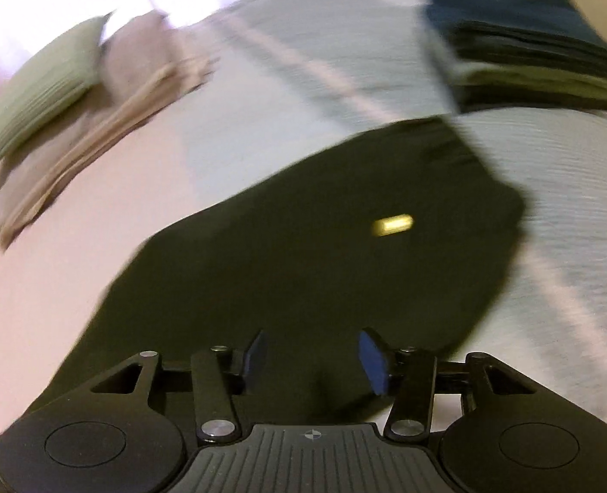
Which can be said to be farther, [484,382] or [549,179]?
[549,179]

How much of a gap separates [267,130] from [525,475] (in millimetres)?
440

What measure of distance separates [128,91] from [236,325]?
57.1 cm

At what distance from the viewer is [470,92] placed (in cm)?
31.0

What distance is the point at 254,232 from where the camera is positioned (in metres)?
0.306

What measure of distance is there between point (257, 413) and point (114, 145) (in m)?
0.630

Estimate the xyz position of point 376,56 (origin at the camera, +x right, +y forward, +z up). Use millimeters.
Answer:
(113, 437, 304)

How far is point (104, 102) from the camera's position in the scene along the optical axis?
53.7cm

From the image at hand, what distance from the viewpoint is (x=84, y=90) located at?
1.659 feet

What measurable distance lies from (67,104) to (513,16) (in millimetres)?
807

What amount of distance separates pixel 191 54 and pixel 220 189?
434 millimetres

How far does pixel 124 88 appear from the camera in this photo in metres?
0.538

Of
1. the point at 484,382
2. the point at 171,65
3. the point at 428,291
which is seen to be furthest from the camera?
the point at 171,65

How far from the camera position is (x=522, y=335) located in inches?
7.84

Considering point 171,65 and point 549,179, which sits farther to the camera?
point 171,65

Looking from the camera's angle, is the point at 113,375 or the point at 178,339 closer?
the point at 113,375

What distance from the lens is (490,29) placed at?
0.255m

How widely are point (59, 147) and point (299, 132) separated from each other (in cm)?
57.5

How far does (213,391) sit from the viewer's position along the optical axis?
2.78 inches

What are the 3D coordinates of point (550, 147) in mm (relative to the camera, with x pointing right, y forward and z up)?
(272, 265, 115)

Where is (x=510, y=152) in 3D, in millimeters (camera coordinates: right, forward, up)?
(220, 280, 103)

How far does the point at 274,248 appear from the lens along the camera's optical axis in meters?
0.288

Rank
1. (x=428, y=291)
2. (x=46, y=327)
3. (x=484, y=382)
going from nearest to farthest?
(x=484, y=382)
(x=428, y=291)
(x=46, y=327)
